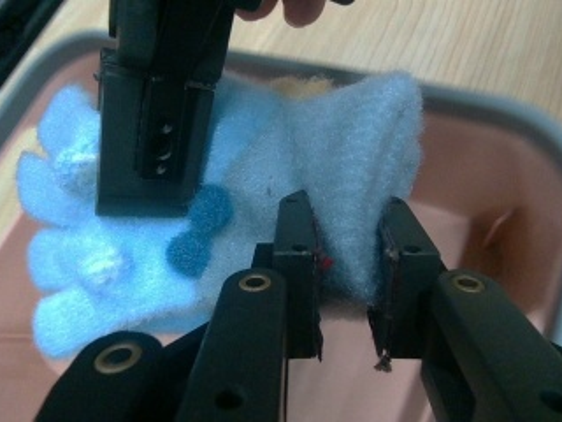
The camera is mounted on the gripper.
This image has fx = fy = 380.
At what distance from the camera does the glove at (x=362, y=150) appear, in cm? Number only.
8.3
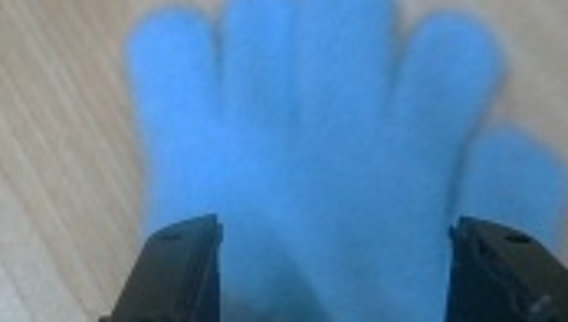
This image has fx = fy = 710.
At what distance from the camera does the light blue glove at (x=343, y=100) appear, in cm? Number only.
14.4
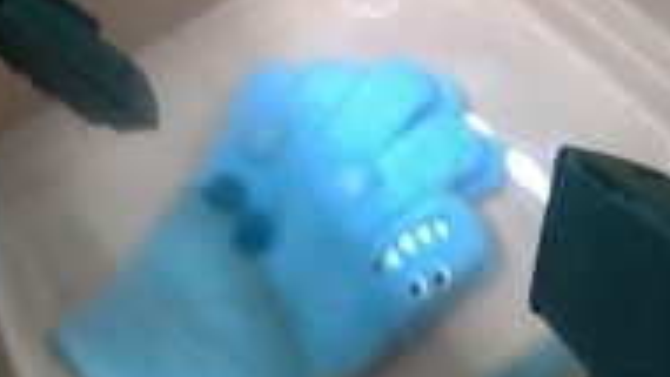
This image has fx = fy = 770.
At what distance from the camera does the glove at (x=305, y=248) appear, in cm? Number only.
20.5
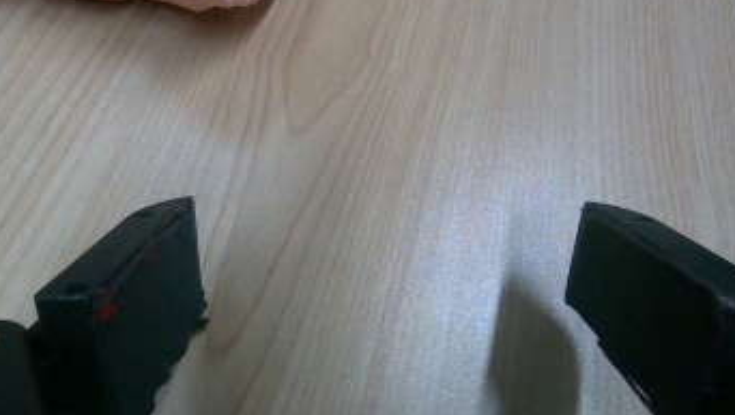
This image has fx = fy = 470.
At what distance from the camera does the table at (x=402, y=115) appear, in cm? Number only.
12.7
